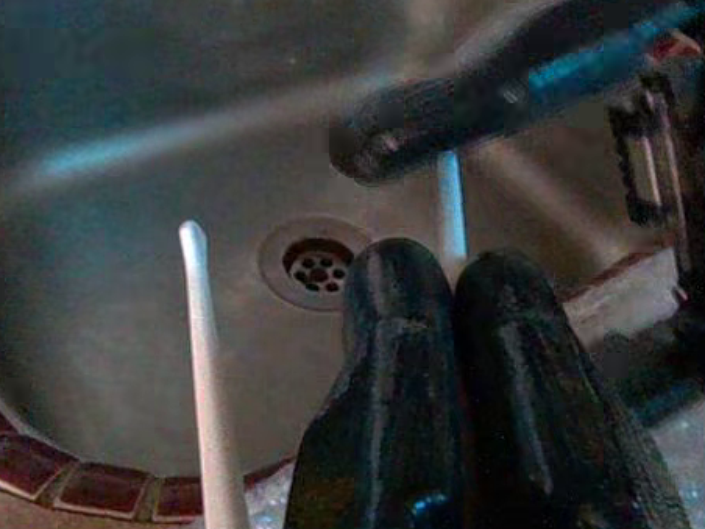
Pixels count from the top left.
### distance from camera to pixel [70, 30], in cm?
36.9

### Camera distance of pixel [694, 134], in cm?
13.1

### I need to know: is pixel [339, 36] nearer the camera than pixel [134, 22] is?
No

